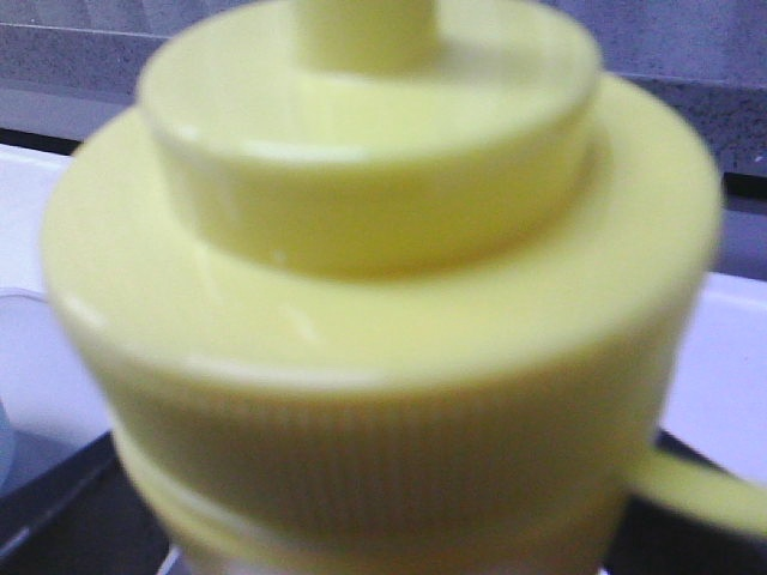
For the fingertips to meet the bottle, what sideways, vertical and forward/back shift is required? No need to be exact. Answer in a sentence.
=> Your fingertips get to the bottle if you move the hand 0 in to the left, 2 in up and 2 in back.
